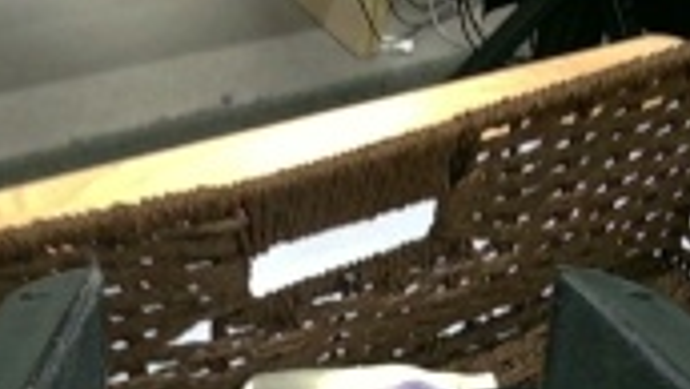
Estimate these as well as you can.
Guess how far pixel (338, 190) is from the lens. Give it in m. Roughly 0.283 m.
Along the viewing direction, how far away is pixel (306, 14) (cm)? Roughly 204.8 cm.
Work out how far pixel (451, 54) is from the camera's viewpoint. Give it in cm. Roughly 195.8 cm.
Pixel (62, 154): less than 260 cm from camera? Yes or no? Yes.
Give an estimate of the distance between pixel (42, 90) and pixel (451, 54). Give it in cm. Roughly 87.0 cm.
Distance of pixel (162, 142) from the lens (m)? Roughly 1.575 m.
